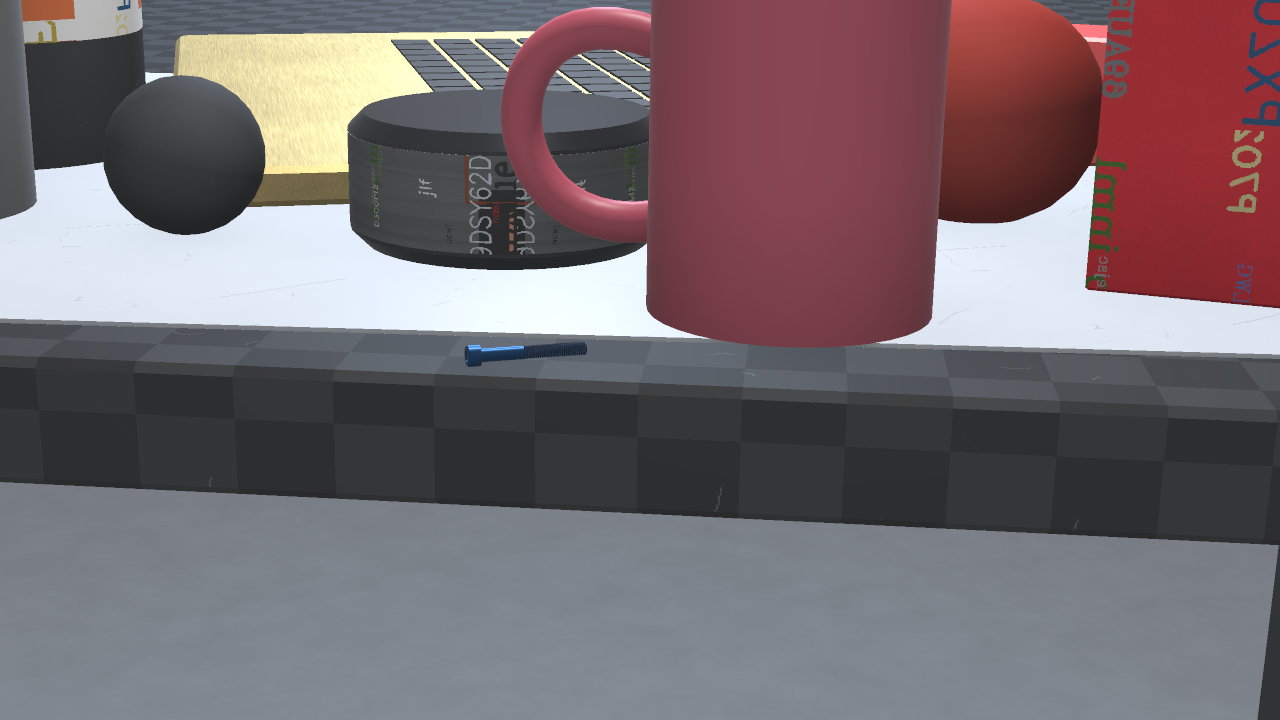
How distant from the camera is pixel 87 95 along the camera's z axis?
1.944ft

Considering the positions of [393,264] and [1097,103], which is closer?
[393,264]

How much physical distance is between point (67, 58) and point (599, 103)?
0.189m

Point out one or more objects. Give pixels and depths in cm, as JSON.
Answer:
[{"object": "can", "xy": [470, 187], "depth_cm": 45.9}, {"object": "mug", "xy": [765, 161], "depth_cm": 39.4}]

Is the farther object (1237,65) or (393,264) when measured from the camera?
(393,264)

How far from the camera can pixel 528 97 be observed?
431 mm

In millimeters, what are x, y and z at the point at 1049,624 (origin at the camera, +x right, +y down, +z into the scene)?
(430, 278, 1932)

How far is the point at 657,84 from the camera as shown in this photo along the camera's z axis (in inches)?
16.18

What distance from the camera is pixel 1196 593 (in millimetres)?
2016

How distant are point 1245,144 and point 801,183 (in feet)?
0.384

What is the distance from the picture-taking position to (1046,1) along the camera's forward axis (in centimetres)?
120.4

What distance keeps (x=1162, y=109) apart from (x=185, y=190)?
247 mm

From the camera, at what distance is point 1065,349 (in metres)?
0.407

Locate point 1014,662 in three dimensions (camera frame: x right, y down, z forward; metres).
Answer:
(0.375, 0.303, 1.843)

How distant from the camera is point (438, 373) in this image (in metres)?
0.385

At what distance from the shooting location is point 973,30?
1.635 feet

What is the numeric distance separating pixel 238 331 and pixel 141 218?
93mm
